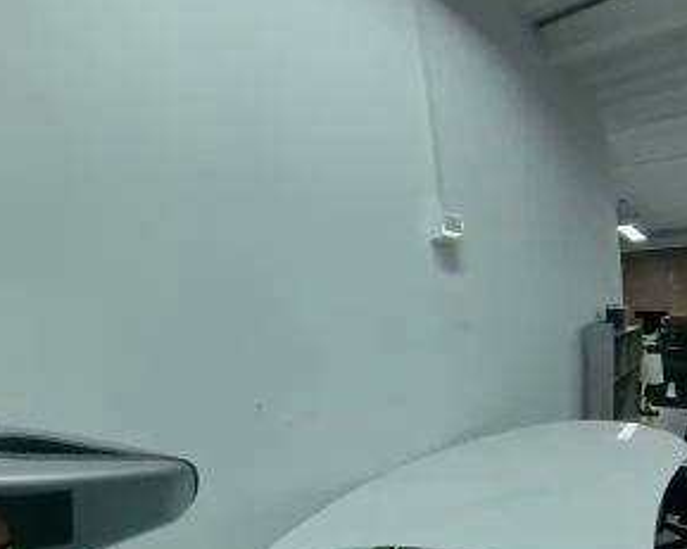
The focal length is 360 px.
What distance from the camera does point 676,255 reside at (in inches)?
161.76

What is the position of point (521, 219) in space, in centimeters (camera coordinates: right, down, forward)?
(61.3, -21.4, 119.8)

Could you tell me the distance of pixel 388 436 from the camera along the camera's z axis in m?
0.735

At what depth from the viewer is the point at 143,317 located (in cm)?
52.2

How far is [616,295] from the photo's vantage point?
1.885 meters

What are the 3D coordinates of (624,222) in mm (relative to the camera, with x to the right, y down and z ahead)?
(3673, -899, 4092)

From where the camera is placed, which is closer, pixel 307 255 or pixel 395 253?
pixel 307 255

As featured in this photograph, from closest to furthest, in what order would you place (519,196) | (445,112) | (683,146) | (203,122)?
(203,122)
(445,112)
(519,196)
(683,146)

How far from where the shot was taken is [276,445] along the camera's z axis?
59.2 cm

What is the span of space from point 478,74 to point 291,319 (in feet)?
3.504

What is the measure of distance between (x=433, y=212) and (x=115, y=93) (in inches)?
27.32

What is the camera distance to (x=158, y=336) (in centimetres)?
52.8

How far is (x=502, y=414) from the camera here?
0.999 metres

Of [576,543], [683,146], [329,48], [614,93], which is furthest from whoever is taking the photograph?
[683,146]

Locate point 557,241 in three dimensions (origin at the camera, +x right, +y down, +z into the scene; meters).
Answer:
(0.876, -0.174, 1.373)

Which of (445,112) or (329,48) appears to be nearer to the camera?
(329,48)

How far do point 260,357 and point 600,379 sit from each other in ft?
5.053

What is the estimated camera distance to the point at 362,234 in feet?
2.559

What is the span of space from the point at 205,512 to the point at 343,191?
653mm

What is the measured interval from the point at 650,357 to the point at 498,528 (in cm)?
201.6

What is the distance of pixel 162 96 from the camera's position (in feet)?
1.935

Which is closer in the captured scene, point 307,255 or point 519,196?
point 307,255

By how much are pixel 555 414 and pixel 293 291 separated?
1.212m
